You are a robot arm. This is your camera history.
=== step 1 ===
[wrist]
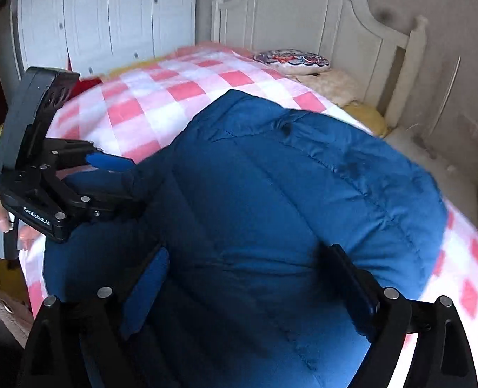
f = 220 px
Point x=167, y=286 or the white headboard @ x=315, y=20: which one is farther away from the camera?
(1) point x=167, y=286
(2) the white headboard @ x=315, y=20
(2) the white headboard @ x=315, y=20
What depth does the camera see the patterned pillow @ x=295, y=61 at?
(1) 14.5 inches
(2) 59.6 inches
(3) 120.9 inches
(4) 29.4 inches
(4) 29.4 inches
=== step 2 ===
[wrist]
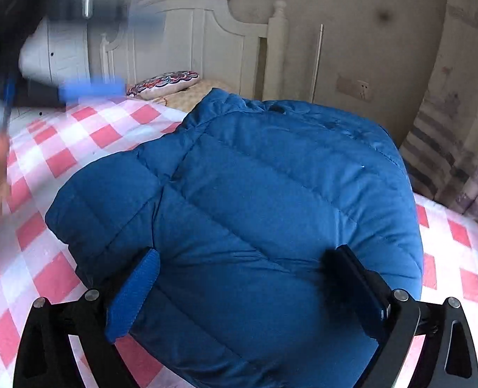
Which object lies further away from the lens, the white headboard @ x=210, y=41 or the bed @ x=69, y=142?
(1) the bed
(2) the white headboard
(2) the white headboard
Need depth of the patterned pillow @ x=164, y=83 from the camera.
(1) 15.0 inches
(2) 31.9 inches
(2) 31.9 inches
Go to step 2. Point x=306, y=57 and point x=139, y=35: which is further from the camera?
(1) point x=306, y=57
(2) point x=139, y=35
(2) point x=139, y=35
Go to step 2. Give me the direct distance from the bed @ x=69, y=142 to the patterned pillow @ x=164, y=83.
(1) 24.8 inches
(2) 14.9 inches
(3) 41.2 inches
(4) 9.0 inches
(1) 24.8 inches
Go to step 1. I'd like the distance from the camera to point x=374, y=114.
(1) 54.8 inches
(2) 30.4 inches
(2) 30.4 inches
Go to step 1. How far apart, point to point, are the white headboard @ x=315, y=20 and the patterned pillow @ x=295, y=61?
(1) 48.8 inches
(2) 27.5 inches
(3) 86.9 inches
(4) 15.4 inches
(4) 15.4 inches
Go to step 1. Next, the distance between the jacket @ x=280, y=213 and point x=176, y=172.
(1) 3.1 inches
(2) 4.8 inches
(1) 3.1 inches
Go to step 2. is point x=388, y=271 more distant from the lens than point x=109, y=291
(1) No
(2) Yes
(2) Yes
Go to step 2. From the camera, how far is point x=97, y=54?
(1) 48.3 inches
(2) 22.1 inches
(1) 48.3 inches
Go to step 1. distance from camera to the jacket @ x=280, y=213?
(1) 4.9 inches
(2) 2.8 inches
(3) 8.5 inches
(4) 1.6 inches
(1) 4.9 inches
